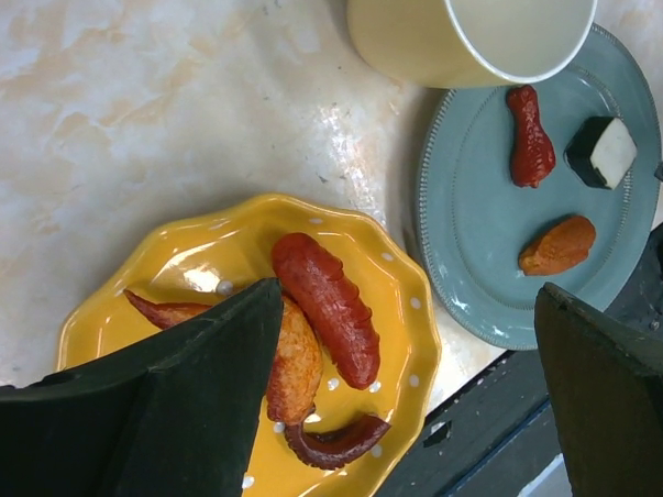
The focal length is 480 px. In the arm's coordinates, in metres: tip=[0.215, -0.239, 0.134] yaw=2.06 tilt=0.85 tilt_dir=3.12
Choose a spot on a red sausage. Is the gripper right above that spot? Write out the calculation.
Red sausage: at (328, 305)
Spot straight below the gripper: (313, 249)
Error right in the picture ≈ 0.007 m
Error up in the picture ≈ -0.027 m
Picture right, in the arm's axes = (cos(yaw), sin(yaw)) = (cos(2.06), sin(2.06)) = (-0.470, 0.883)
Picture up, in the arm's axes = (-sin(yaw), cos(yaw)) = (-0.883, -0.470)
Move = error right × picture right + error up × picture up = 0.007 × (-0.470, 0.883) + (-0.027) × (-0.883, -0.470) = (0.021, 0.019) m
New position = tip + move = (0.215, -0.239) + (0.021, 0.019) = (0.236, -0.220) m
Distance to move = √(0.021² + 0.019²) = 0.028 m
Lined up (within 0.02 m)? 0.028 ≥ 0.02, so no
